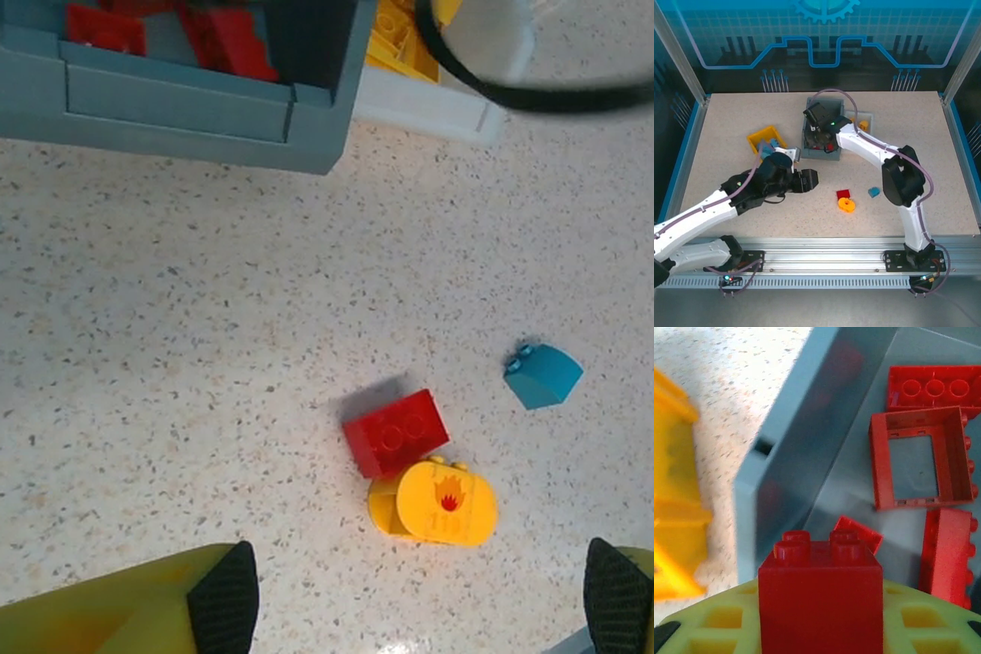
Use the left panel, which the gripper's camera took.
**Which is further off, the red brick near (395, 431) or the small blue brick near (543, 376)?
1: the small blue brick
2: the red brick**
1: the small blue brick

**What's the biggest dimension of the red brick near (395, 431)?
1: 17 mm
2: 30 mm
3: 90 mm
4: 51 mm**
4: 51 mm

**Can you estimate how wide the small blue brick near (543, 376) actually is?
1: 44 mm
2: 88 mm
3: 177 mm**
1: 44 mm

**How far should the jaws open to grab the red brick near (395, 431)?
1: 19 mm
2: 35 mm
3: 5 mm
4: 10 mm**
2: 35 mm

